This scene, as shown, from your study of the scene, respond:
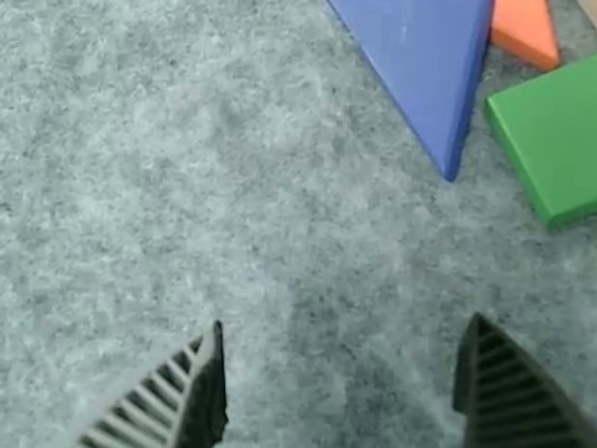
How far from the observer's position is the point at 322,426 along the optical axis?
0.503 ft

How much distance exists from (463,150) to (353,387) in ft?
0.220

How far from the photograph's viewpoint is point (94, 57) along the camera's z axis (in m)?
0.204

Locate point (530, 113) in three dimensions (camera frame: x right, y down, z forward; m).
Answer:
(0.056, -0.027, 0.161)

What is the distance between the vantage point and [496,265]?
0.524 ft

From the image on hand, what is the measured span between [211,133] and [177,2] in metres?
0.048

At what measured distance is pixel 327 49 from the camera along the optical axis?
0.625ft

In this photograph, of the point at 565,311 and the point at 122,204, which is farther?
the point at 122,204

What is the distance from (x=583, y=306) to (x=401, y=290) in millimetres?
41

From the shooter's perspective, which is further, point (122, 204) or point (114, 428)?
point (122, 204)

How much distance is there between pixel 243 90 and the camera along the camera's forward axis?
19.1 centimetres

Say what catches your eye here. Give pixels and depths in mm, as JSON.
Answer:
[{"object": "grey mat", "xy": [46, 176], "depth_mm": 192}]

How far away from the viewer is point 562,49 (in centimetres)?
17.6

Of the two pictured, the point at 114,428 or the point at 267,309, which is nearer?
the point at 114,428

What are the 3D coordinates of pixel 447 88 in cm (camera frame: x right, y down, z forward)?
(3.7, -3.4, 16.6)

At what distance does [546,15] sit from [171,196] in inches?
4.31

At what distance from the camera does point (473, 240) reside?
0.535 ft

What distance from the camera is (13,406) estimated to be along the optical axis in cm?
16.9
